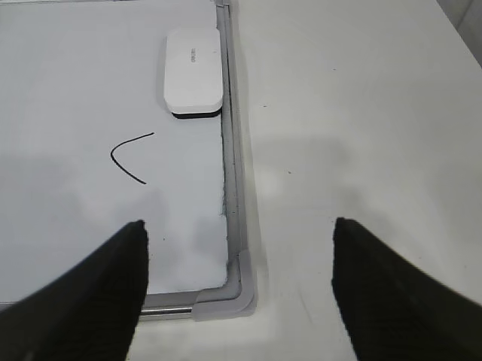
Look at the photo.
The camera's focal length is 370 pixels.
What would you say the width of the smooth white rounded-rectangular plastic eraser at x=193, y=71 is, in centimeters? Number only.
6.1
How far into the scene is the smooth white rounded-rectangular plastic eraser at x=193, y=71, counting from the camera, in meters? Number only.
0.396
